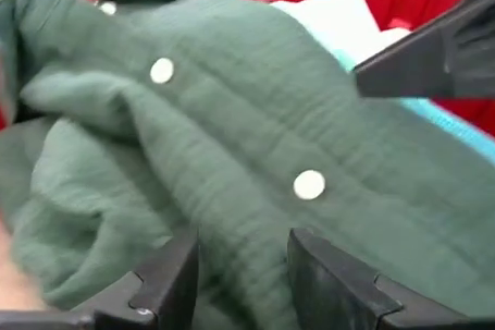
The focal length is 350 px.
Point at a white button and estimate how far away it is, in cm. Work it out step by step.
Location: (309, 183)
Edges: (297, 196), (320, 173)
Apparent size = √((320 − 297)² + (196 − 173)²) = 33 px
Physical size ≈ 1.3 cm
Distance = focal length × physical size ÷ apparent size = 350 × 1.3 ÷ 33 = 13.8 cm
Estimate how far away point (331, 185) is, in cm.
13.6
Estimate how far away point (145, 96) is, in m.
0.158
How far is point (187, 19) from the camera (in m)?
0.188
